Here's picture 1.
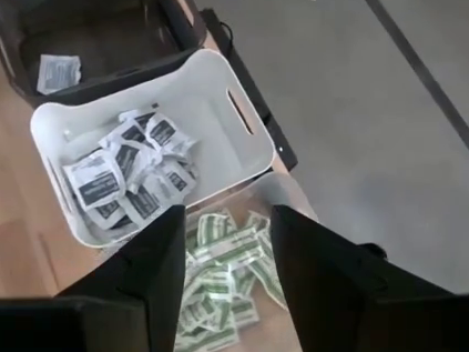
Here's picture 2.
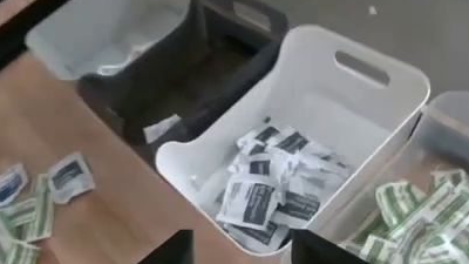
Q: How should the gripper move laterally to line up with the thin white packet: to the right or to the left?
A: left
